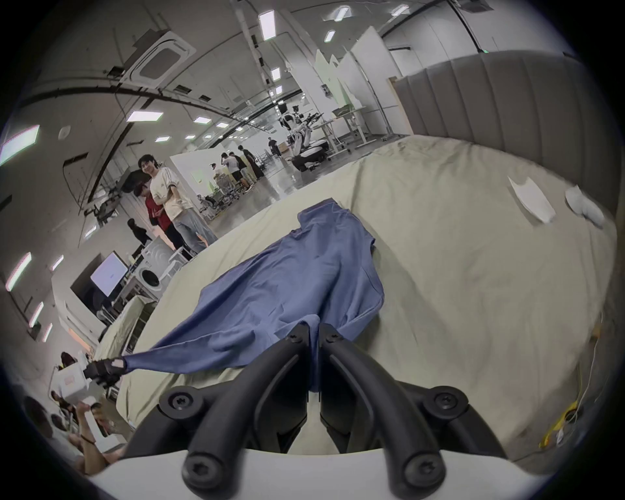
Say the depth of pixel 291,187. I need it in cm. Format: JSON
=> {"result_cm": 339.0}
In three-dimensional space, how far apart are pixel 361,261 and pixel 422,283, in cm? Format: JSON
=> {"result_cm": 11.1}
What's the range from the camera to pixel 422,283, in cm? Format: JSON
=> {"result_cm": 25.4}
